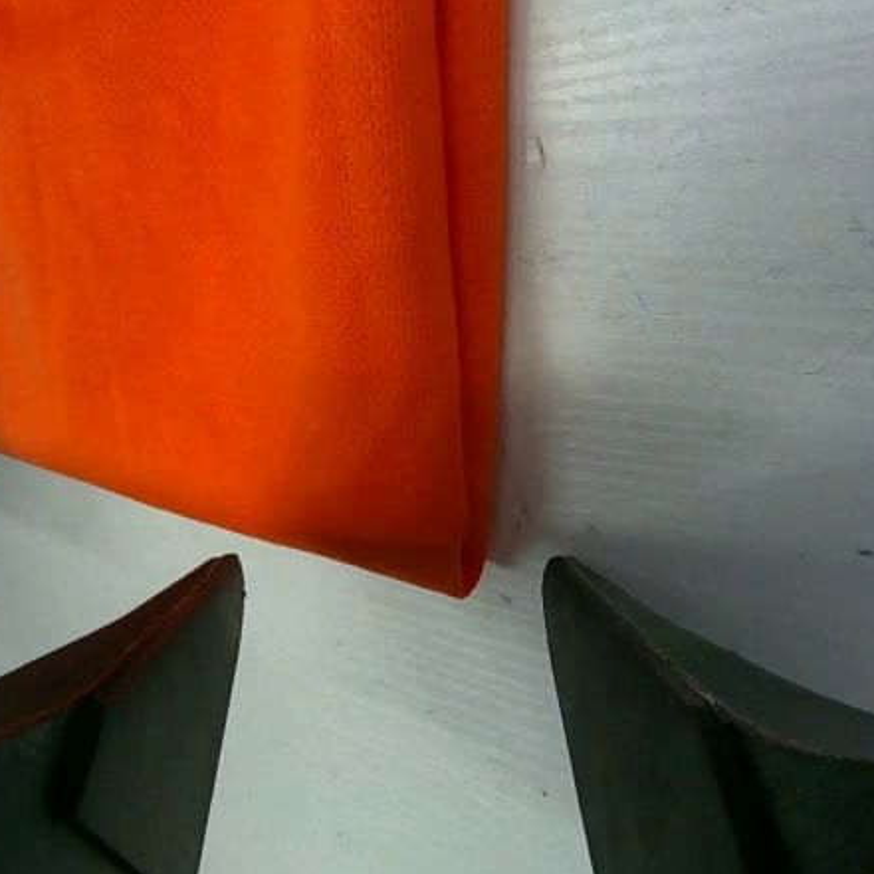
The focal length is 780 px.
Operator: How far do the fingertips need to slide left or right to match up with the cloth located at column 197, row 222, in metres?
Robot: 0.039 left
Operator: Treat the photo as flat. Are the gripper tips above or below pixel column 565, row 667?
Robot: above
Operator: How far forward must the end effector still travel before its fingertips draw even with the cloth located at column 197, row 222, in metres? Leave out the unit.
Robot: 0.056
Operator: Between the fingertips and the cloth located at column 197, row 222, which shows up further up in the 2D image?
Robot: the cloth located at column 197, row 222
